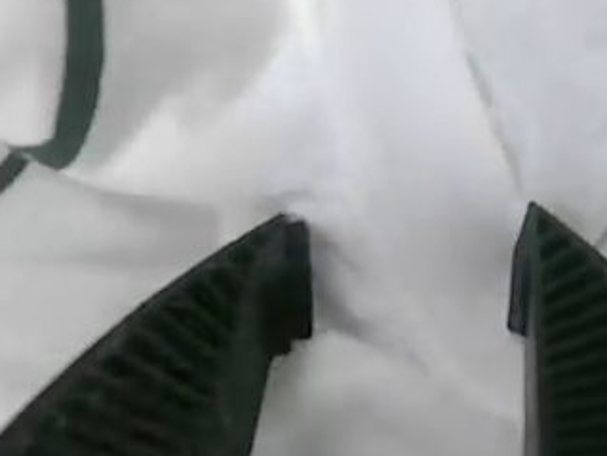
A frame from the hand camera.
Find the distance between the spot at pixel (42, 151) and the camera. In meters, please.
About 0.132 meters.
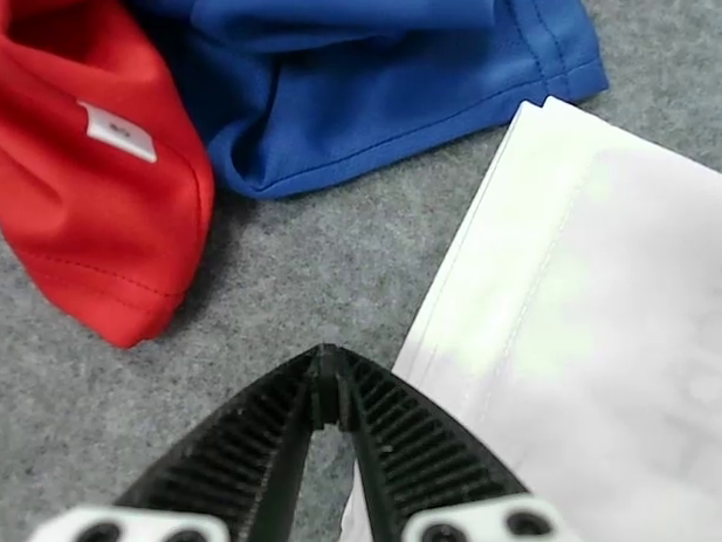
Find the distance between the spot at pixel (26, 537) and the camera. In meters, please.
About 0.146 meters.
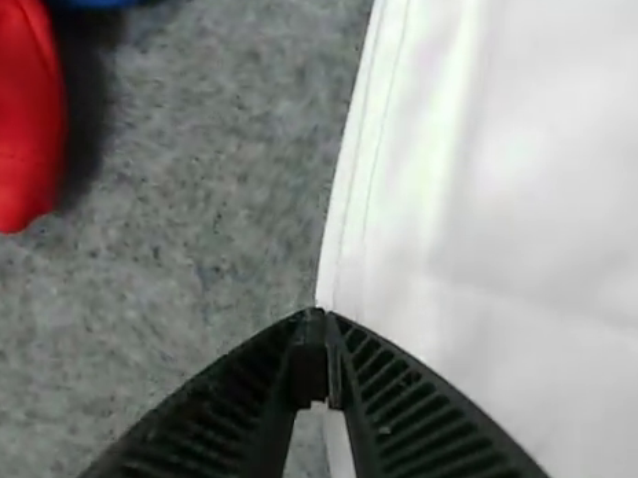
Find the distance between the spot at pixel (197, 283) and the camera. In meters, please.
About 0.150 meters.
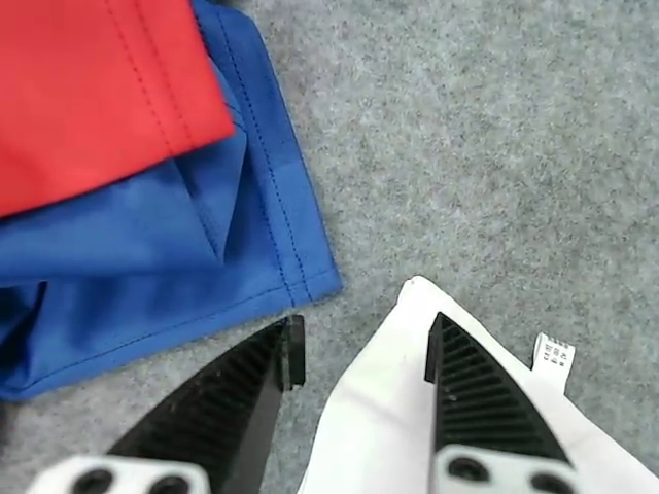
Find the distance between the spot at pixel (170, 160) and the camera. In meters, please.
About 0.132 meters.
